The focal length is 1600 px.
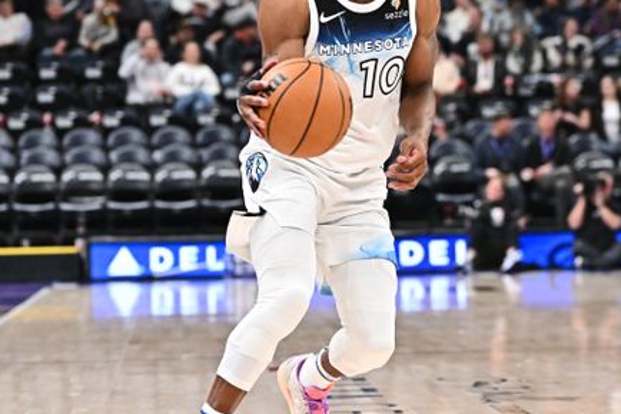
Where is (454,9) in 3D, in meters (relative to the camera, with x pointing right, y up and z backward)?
(1.80, 2.48, -20.00)

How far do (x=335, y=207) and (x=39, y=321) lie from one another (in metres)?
7.36

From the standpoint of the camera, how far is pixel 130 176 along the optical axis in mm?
17447

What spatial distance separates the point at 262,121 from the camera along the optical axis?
5103 millimetres

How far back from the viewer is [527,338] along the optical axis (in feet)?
34.7

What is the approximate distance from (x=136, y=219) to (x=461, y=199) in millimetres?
3610

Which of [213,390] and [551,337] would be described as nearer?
[213,390]

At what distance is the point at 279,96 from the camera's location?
5062mm

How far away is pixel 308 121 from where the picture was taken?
5070 mm

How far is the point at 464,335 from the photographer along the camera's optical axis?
10.9 metres

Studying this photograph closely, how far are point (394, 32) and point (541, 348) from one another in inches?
187

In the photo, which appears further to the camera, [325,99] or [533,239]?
[533,239]

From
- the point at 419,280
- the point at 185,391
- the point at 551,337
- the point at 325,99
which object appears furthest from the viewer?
the point at 419,280

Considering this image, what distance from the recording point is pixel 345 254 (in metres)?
5.53

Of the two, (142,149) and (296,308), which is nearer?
(296,308)

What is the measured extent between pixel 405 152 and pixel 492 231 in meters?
11.8

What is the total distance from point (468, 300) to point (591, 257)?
3.81 meters

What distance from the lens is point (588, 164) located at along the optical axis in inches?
696

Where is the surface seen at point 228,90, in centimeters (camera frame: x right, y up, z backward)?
(-96, 135, -1866)

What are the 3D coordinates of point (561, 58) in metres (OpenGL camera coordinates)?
(3.05, 1.80, -19.34)

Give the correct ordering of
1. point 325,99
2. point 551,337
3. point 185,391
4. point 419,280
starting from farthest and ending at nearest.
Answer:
1. point 419,280
2. point 551,337
3. point 185,391
4. point 325,99

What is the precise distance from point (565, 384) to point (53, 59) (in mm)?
11823

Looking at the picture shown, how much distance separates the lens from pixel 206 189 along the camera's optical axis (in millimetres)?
17616
